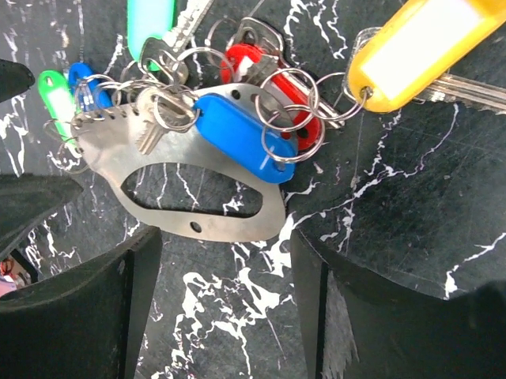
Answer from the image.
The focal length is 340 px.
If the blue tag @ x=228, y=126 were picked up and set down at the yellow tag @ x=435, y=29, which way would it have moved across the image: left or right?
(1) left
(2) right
2
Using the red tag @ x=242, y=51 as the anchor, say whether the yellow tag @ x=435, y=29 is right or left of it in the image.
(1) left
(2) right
2
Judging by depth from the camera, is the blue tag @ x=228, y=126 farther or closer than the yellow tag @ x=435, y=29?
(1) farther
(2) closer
1
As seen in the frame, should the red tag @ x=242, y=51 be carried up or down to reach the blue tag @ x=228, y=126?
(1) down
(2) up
1
